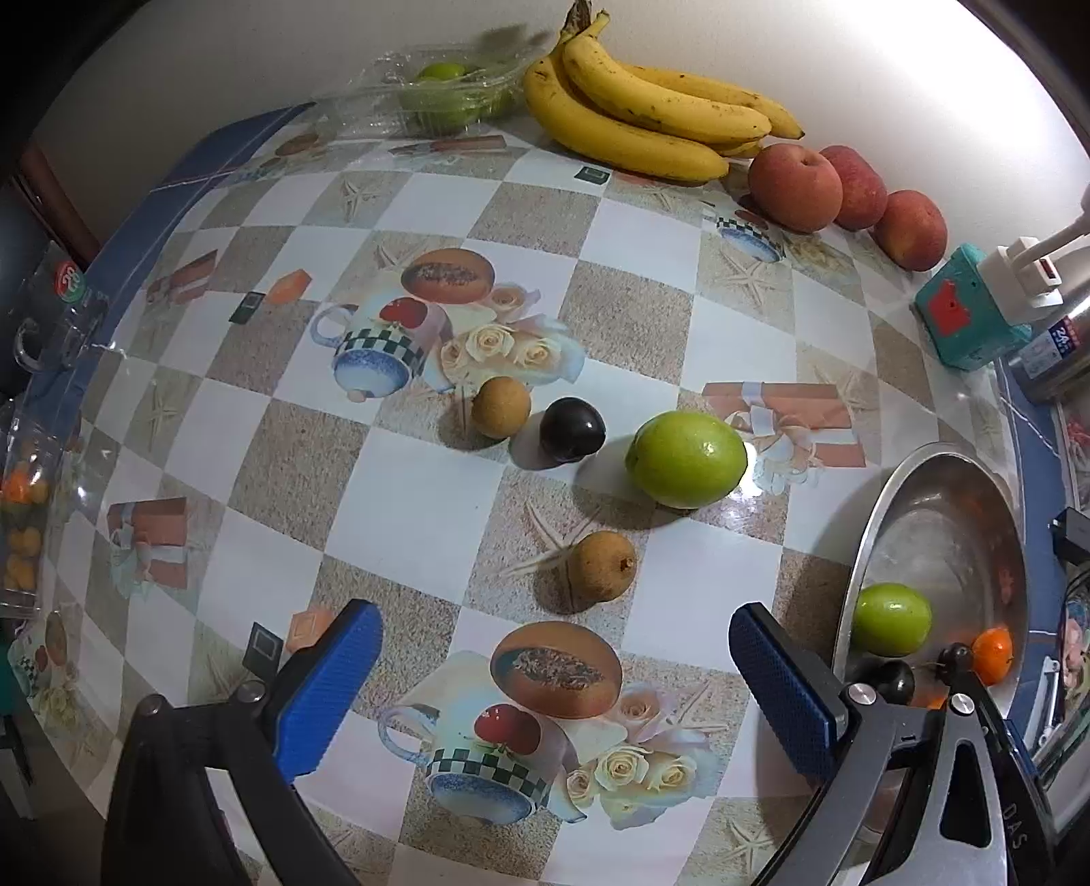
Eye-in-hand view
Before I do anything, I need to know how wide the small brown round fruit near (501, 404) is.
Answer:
about 0.9 inches
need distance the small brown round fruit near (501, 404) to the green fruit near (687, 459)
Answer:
about 2.9 inches
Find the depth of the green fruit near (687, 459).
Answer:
about 5.8 inches
